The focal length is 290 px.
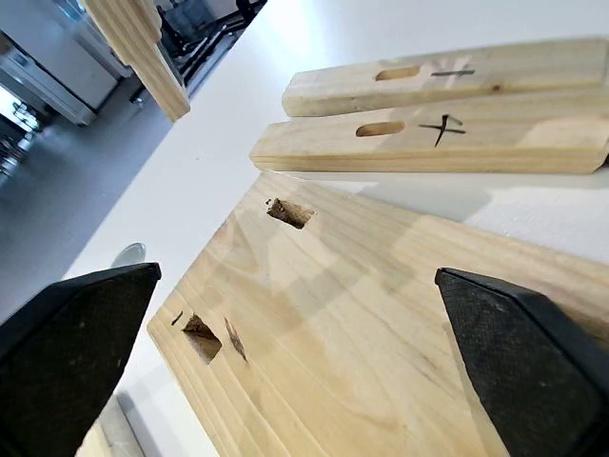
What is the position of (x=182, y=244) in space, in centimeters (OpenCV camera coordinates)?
(-11.2, -0.5, 26.6)

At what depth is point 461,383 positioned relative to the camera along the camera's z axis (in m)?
0.098

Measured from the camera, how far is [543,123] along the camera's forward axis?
0.129m

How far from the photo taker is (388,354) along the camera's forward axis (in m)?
0.112

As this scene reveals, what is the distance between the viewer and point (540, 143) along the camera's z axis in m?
0.126

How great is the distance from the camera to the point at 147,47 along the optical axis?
115 mm

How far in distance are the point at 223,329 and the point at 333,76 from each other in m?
0.211

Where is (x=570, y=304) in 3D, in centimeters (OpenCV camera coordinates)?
(8.8, 1.8, 9.5)

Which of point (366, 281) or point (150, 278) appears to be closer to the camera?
point (150, 278)

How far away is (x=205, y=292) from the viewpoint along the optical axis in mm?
180

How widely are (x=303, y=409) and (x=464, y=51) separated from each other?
216mm

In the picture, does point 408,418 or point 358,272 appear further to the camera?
point 358,272

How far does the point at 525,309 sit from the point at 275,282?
0.113 meters

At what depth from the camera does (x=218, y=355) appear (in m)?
0.151

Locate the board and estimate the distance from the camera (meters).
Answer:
(382,325), 0.119 meters

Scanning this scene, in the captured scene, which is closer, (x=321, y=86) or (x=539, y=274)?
(x=539, y=274)

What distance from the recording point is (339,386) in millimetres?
115

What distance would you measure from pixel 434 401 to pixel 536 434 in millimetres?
43
